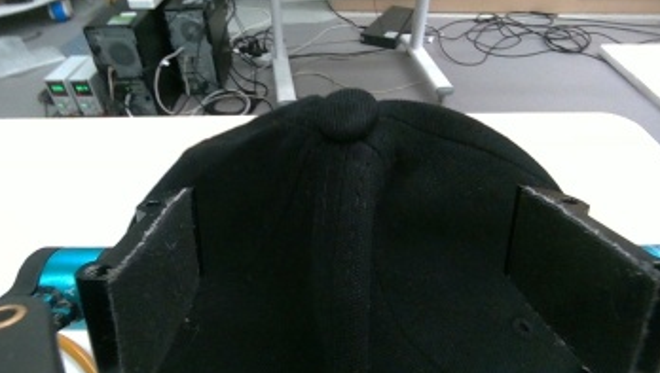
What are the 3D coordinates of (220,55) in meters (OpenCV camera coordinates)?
(-0.439, -0.525, 1.645)

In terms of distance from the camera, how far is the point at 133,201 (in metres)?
0.244

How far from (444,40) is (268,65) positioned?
2.917 ft

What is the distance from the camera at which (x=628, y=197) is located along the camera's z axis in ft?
0.881

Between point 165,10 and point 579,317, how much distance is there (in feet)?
5.315

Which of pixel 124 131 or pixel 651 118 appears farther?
pixel 651 118

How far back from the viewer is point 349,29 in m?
2.183

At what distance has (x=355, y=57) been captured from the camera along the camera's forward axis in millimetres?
1936

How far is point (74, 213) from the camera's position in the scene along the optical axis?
0.238 m

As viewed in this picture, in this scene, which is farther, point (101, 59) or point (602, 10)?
point (602, 10)

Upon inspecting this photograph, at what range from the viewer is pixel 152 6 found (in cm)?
137.0

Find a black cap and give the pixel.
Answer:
(353, 252)

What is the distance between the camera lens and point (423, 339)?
0.363 ft

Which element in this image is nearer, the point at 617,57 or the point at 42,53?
the point at 617,57

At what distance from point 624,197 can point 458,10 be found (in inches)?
91.49

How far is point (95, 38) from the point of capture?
128.5 cm

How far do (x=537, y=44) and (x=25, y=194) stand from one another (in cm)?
223.0

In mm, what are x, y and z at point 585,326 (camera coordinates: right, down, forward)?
(48, 26, 79)
